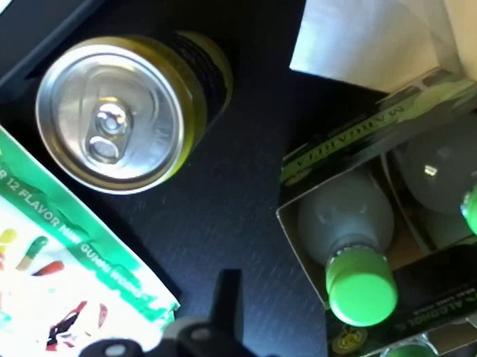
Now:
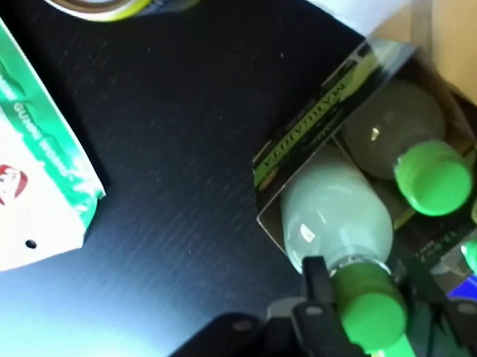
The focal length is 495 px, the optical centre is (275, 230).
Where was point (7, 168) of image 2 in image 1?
[87, 303]
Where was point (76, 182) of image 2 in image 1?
[150, 300]
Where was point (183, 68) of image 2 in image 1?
[225, 172]
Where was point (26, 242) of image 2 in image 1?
out of view
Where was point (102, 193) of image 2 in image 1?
[176, 305]
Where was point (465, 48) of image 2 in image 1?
out of view
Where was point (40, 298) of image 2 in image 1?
out of view
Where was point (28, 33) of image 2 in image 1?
hidden
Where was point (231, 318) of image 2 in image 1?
on the gripper
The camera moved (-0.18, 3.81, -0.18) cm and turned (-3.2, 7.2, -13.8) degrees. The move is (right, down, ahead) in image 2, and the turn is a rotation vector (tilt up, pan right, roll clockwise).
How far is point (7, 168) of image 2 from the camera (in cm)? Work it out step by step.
Match in image 1: (87, 303)
Lens distortion: small
Corrected for the turn = (87, 303) rotated by (3.2, -7.2, 13.8) degrees = (4, 222)
Disparity in y = 222 − 168 = 54 px
Pixels from centre = 222 − 230 = -8 px
Depth = (focal length × move down − pixels from centre × move ahead) / disparity = (495 × 3.81 − (-8) × (-0.18)) / 54 = (1885.95 − 1.44) / 54 = 1884.51 / 54 = 34.9 cm
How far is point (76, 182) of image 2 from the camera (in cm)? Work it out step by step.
Match in image 1: (150, 300)
Lens distortion: small
Corrected for the turn = (150, 300) rotated by (3.2, -7.2, 13.8) degrees = (72, 234)
Disparity in y = 234 − 182 = 52 px
Pixels from centre = 234 − 230 = 4 px
Depth = (focal length × move down − pixels from centre × move ahead) / disparity = (495 × 3.81 − 4 × (-0.18)) / 52 = (1885.95 − (-0.72)) / 52 = 1886.67 / 52 = 36.3 cm
